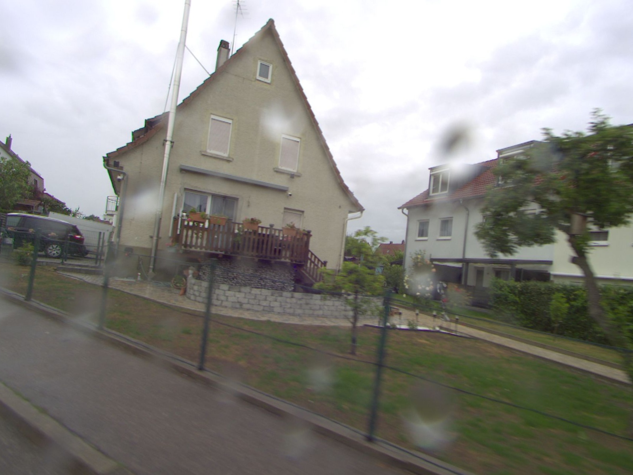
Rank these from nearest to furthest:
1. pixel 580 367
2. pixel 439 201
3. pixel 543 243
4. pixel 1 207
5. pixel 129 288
1. pixel 543 243
2. pixel 580 367
3. pixel 129 288
4. pixel 439 201
5. pixel 1 207

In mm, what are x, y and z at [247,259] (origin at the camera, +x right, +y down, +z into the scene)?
(-2282, 698, 12865)

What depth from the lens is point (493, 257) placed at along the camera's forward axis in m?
5.60

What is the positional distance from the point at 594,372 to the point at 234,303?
309 inches

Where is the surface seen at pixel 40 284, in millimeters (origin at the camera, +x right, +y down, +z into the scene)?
(-6068, 998, 8638)

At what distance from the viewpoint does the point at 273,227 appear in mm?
15090

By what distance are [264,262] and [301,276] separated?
2.01 m

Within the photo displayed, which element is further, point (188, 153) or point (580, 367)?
point (188, 153)

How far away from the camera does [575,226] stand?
5.15m

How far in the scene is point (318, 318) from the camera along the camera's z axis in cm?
989

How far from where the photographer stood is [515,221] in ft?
17.8

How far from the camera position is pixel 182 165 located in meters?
13.4

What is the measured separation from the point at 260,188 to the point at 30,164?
3253cm

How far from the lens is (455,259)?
1992 centimetres

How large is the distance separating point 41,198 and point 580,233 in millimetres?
52474

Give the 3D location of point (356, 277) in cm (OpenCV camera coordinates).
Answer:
(63, 61, 619)

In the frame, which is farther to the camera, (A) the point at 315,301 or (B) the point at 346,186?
(B) the point at 346,186

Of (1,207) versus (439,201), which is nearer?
(439,201)

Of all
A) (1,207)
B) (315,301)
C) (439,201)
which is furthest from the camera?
(1,207)

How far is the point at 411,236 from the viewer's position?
25.8 meters

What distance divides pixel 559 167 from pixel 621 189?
82 centimetres

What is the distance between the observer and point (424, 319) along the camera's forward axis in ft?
40.5

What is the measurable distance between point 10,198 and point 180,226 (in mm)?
33546
